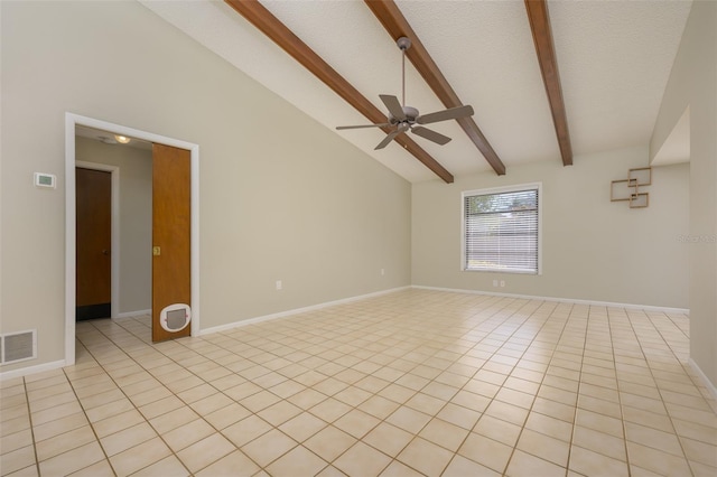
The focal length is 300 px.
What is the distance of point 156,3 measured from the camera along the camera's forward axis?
314cm

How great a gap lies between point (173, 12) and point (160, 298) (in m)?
3.13

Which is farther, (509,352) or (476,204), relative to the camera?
(476,204)

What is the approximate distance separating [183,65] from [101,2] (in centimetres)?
78

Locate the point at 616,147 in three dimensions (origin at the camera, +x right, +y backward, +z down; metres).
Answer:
(4.31, -4.94, -1.52)

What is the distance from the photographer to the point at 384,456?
1534 millimetres

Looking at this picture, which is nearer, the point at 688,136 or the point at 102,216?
the point at 688,136

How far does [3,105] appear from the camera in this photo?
7.79 feet

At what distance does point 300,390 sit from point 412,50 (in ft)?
11.2

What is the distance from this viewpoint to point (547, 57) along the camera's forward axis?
10.1ft

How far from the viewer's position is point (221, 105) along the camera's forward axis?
375 cm

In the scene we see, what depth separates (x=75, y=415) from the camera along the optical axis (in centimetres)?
190

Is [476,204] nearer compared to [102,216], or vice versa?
[102,216]

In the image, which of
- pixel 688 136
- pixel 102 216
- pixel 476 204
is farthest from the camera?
pixel 476 204

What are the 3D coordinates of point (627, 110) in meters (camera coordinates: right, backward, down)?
(3.66, -4.02, -1.74)

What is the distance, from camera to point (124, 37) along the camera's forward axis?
9.90 feet

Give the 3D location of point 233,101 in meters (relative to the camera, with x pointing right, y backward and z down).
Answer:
(-1.63, -3.87, -1.79)

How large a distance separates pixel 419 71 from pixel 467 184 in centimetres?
364

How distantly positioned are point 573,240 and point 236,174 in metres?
5.73

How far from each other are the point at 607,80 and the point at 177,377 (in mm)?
5493

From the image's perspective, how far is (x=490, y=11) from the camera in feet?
9.32

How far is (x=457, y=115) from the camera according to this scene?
2.82 meters

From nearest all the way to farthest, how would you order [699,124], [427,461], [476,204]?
[427,461], [699,124], [476,204]
